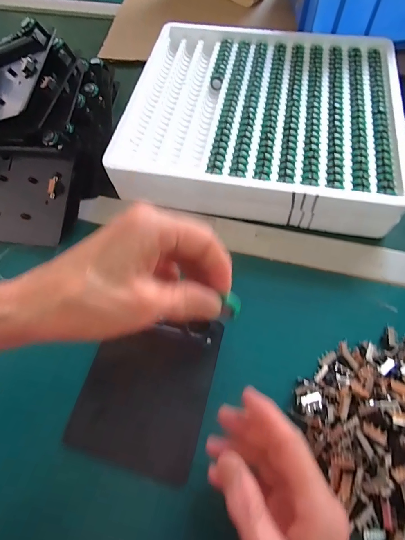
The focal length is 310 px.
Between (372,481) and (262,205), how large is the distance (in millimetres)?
246

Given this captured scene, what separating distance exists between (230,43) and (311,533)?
0.53 metres

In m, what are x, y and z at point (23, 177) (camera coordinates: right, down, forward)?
(-0.211, -0.112, 0.358)

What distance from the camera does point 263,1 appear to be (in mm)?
553

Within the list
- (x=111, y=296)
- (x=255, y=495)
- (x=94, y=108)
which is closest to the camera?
(x=111, y=296)

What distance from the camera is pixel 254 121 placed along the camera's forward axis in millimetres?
355

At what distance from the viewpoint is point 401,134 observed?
1.072ft

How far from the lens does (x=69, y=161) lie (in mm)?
346

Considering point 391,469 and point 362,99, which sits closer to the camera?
point 391,469

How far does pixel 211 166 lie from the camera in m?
0.33

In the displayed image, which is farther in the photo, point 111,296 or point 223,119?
point 223,119

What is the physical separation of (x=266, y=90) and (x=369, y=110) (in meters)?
0.12

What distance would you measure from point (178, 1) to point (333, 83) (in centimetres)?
41.4

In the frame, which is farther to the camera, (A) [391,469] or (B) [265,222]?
(B) [265,222]

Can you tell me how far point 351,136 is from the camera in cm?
33.9

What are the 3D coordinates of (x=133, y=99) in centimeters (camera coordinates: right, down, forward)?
(-8.6, -21.5, 37.1)

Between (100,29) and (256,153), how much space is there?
46.0cm

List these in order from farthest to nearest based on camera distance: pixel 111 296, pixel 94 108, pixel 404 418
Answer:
pixel 94 108, pixel 404 418, pixel 111 296

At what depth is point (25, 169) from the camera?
1.173ft

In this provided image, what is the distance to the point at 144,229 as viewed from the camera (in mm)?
160

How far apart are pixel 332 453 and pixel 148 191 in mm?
297

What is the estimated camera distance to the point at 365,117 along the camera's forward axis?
0.35 metres

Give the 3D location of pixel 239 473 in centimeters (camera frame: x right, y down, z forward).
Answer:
(2.3, 12.6, 20.6)
